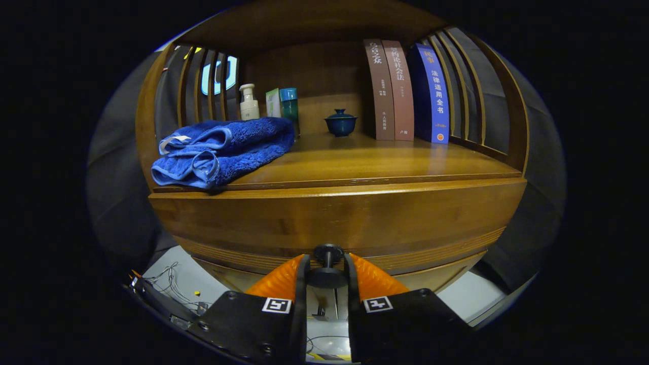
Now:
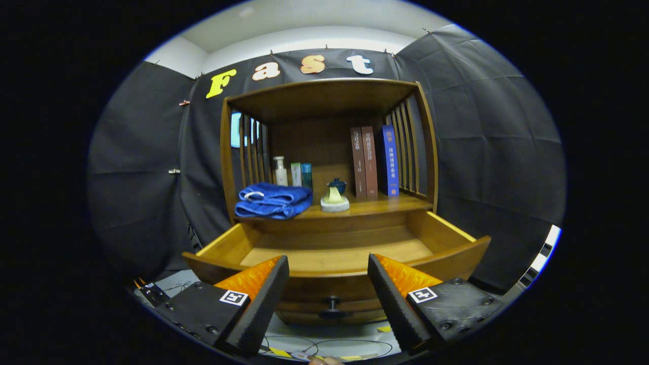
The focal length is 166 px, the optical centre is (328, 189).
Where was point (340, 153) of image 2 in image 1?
[347, 79]
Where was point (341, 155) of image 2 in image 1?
[349, 82]
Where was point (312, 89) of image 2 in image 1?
out of view
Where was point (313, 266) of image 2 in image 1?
hidden
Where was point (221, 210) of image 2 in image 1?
hidden
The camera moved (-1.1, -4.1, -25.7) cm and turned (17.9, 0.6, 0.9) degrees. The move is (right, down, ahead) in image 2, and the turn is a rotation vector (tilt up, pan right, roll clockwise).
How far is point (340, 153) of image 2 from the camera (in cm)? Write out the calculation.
Match in image 1: (347, 79)
Lens distortion: too large to triangulate
Depth by eye ~ 70.0 cm
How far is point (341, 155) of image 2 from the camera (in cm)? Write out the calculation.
Match in image 1: (349, 82)
Lens distortion: too large to triangulate
Depth by eye ~ 70.1 cm
